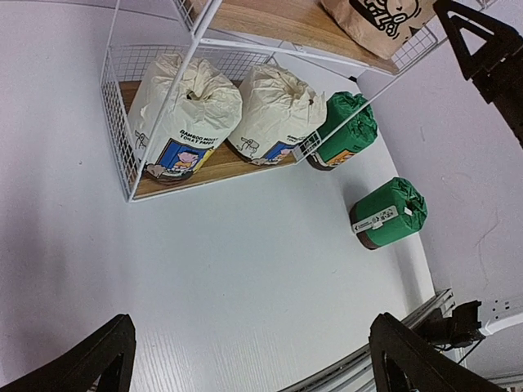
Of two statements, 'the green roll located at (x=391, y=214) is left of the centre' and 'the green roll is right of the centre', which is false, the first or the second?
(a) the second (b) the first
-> b
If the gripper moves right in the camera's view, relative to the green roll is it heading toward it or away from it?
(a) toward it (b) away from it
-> a
